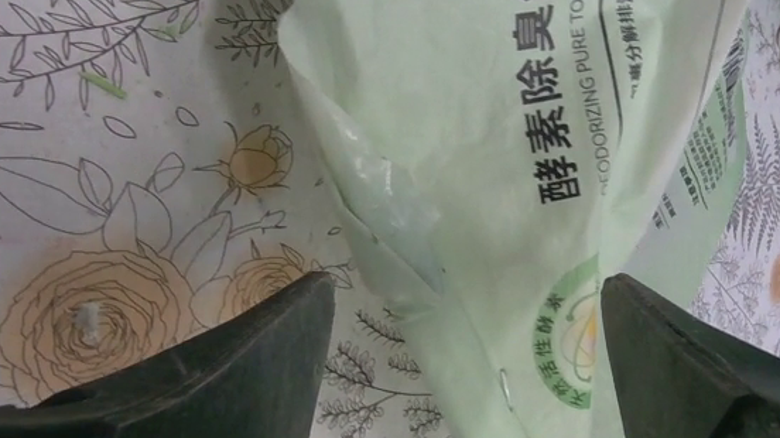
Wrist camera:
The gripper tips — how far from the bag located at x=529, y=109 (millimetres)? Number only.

50

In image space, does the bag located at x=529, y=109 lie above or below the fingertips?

above

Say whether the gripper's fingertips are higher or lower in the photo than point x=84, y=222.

lower

